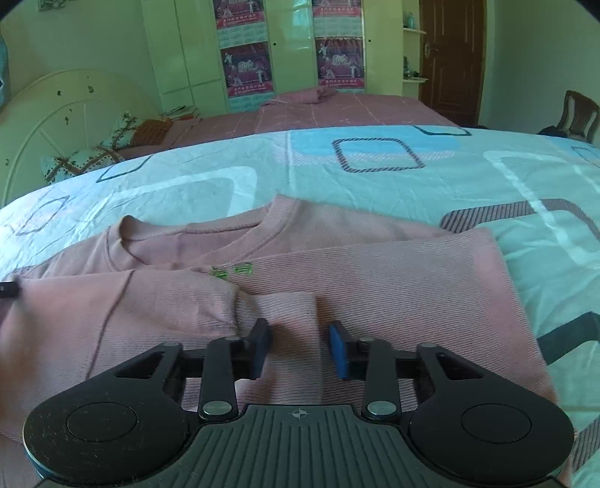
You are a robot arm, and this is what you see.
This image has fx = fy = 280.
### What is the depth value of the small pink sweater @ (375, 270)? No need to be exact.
0.19m.

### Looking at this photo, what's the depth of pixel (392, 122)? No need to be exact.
1.07m or so.

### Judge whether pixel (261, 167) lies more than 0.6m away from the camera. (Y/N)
N

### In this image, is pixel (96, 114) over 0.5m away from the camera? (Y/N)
Y

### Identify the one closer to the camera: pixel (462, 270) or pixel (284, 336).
Looks like pixel (284, 336).

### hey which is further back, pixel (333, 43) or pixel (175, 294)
Pixel (333, 43) is further away.

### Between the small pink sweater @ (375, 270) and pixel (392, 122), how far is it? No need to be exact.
Roughly 1.13m.

